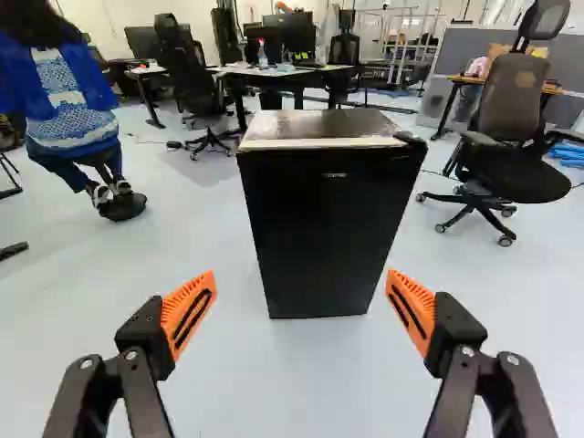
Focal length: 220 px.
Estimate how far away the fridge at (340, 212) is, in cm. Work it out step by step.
True size ≈ 45.2 cm
Opposite edges: (248, 214), (403, 212)
Size in the image = √((403 - 248)² + (214 - 212)²) = 155 px
Depth = focal length × true size / size in the image = 220 × 45.2 / 155 = 64.2 cm
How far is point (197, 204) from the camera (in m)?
1.767
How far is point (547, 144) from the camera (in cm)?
127.8
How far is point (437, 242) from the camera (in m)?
1.399
